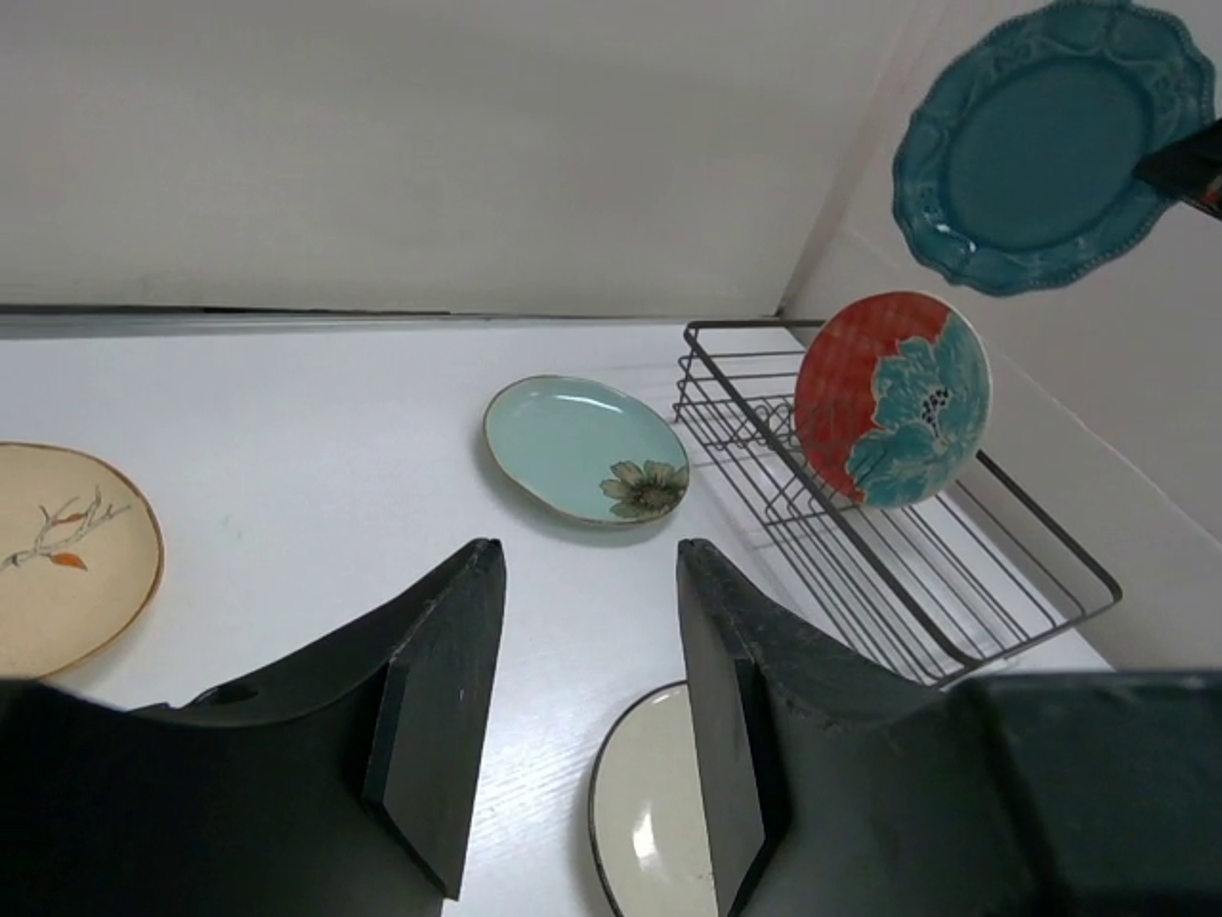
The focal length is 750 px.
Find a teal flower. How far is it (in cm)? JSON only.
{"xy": [930, 390], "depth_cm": 70.3}
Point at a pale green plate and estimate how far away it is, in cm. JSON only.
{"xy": [575, 440], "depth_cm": 71.7}
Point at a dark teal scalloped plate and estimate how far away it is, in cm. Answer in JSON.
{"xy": [1020, 195], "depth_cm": 53.3}
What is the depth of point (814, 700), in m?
0.066
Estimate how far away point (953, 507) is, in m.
0.867
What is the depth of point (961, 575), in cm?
77.8
